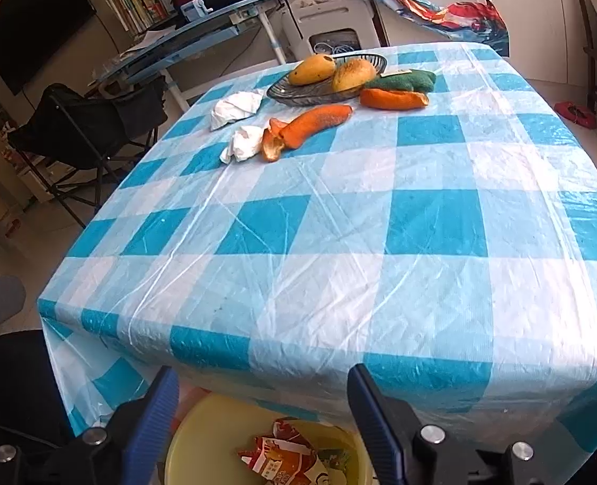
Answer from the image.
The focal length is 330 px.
Operator: So how far away from us is the spot at (410,436) in this picture? Tell me briefly.
Robot: 7.0 cm.
Operator: Next: the spot at (207,172) or the spot at (69,305), which is closer to the camera? Tell me briefly.
Robot: The spot at (69,305).
Operator: Give me the depth of the spot at (317,143). Tell me briefly.
Robot: Somewhere near 27.5 cm.
